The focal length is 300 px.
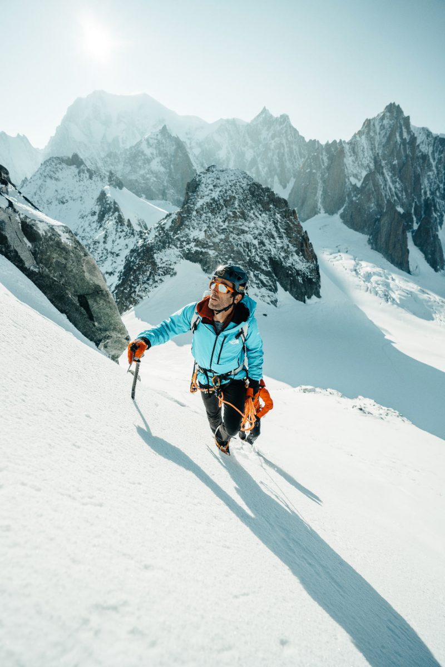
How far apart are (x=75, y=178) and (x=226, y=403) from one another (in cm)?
8959

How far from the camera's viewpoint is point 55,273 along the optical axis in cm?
804

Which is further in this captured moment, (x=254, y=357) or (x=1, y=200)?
(x=1, y=200)

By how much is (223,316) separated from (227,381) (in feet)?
3.12

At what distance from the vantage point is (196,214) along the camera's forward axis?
125 ft

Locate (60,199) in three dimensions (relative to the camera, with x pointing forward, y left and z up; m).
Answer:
(71.88, 39.46, 32.55)

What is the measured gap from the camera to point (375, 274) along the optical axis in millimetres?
54344

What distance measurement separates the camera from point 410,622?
218 centimetres

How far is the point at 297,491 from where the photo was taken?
380 cm

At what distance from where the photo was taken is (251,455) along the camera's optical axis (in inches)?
176

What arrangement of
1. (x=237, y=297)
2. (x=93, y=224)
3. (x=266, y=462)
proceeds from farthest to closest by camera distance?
(x=93, y=224), (x=266, y=462), (x=237, y=297)

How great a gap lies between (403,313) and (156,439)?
165ft

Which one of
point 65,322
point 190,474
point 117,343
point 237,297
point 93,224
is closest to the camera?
point 190,474

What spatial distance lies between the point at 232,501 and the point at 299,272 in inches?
1507

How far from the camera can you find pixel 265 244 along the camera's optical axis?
38.4 metres

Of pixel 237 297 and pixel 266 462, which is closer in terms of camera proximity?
pixel 237 297

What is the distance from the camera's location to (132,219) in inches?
2409

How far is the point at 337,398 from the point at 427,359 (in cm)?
1814

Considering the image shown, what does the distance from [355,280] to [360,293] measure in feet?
15.3

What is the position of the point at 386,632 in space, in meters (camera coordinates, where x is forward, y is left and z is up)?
(1.93, -1.07, -1.95)

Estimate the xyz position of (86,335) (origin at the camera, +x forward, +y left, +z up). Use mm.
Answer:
(8453, 3892, -56)

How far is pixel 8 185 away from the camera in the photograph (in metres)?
8.64
